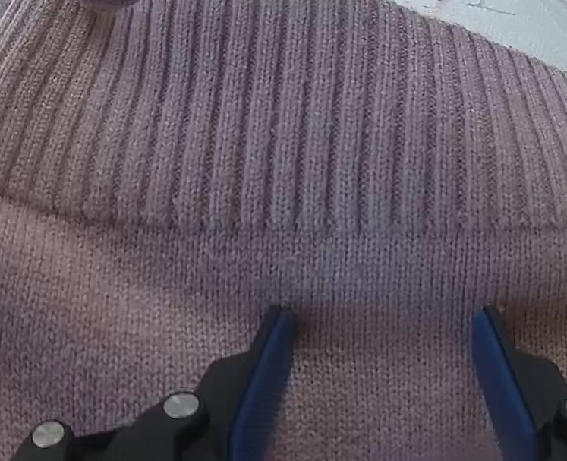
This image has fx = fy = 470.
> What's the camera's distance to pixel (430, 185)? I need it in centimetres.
12.1
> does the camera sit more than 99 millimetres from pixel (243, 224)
Yes.
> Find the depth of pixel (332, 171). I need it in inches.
4.9
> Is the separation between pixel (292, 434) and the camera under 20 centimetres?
Yes.
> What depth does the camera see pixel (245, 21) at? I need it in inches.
5.2
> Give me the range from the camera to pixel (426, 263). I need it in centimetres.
11.9
